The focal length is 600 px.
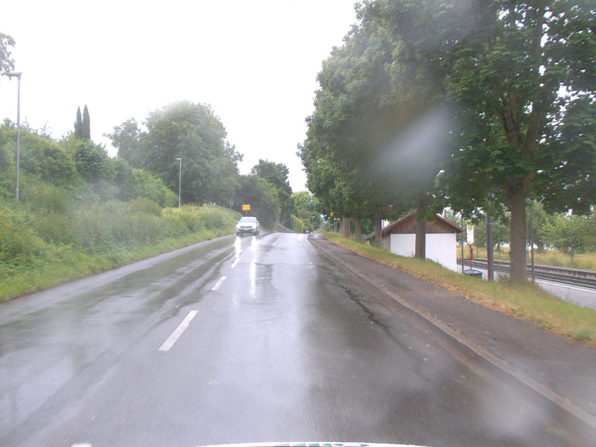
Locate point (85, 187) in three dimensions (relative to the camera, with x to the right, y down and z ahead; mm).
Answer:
(-14778, -2390, 41528)

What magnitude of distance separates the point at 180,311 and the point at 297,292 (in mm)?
3591

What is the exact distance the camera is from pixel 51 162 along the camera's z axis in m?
36.8

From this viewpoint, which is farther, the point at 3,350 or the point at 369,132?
the point at 369,132

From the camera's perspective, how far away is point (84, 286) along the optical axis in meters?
13.2

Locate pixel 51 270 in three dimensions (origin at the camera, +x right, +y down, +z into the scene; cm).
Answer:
(-556, 102, 1348)

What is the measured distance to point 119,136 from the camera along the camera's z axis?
73175 millimetres

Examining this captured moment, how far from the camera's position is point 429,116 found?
46.3ft

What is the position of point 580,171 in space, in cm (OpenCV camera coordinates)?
(581, -101, 1245)

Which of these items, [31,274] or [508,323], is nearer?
[508,323]

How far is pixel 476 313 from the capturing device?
373 inches

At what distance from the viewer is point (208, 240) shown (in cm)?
4051

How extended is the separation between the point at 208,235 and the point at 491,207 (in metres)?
24.7

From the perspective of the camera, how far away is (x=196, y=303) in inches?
425

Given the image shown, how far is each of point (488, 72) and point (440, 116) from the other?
1415 millimetres

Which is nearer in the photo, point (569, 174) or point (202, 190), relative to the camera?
point (569, 174)

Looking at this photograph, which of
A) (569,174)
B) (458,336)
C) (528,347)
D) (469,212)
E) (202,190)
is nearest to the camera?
(528,347)

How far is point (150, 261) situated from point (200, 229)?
21335 millimetres

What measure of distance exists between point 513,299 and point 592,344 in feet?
10.3

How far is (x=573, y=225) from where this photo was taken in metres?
59.6

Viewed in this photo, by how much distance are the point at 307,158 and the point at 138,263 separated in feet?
108

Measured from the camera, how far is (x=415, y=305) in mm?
10612

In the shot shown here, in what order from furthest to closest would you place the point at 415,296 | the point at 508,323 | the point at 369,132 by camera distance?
1. the point at 369,132
2. the point at 415,296
3. the point at 508,323
